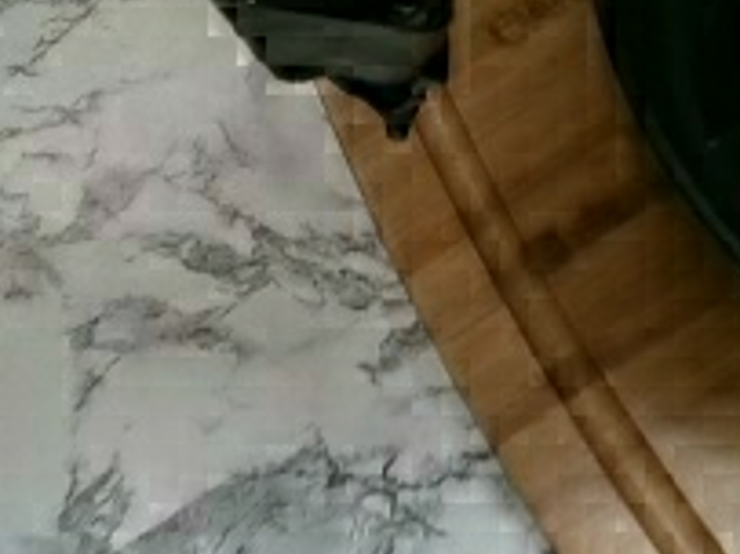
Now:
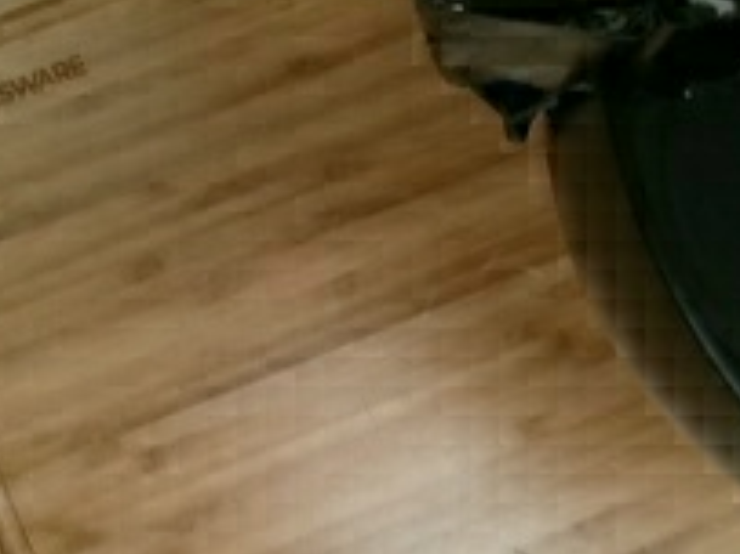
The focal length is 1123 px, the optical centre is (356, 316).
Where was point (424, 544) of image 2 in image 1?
out of view
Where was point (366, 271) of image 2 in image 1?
out of view
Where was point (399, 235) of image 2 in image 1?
out of view
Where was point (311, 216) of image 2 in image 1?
out of view
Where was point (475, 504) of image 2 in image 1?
out of view
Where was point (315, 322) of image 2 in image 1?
out of view
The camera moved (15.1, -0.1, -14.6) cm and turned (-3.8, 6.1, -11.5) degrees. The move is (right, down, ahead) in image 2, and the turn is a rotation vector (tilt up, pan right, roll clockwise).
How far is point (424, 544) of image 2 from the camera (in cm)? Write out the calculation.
Match in image 1: out of view, so can't triangulate
Depth ~ 35.5 cm
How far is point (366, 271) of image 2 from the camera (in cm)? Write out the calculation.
Match in image 1: out of view, so can't triangulate
Depth ~ 36.4 cm
